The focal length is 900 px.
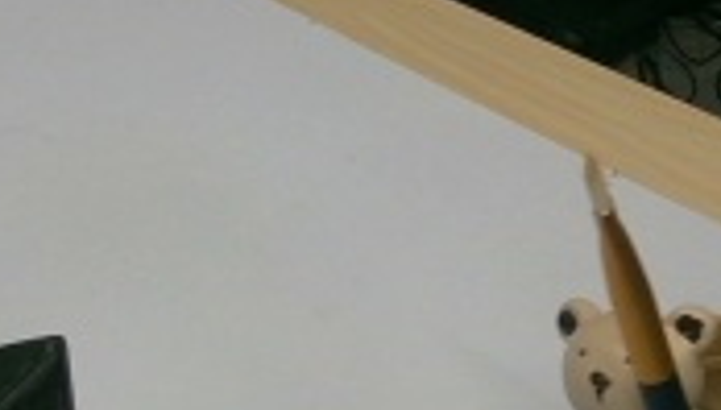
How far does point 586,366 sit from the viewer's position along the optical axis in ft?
0.55

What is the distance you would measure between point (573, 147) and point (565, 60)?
8.6 cm

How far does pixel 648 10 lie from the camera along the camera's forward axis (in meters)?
1.72

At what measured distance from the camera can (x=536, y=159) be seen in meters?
0.39

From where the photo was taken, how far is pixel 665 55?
1.76 meters

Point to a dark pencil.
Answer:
(648, 370)

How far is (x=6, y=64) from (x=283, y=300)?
0.758ft

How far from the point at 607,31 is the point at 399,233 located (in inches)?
55.59

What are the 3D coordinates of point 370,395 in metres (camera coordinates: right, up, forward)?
(0.004, -0.062, 0.290)

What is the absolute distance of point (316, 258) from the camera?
1.138 feet

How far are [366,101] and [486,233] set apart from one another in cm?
11.1

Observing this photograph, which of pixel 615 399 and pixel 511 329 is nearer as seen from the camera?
pixel 615 399

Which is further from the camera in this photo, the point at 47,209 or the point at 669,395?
the point at 47,209

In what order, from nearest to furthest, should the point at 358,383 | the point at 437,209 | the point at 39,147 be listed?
the point at 358,383, the point at 437,209, the point at 39,147

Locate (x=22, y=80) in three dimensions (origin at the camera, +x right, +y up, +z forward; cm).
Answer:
(-16.2, 5.9, 46.2)

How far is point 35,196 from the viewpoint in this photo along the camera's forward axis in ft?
1.27

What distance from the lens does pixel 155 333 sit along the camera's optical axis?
31.9cm

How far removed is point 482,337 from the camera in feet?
1.01
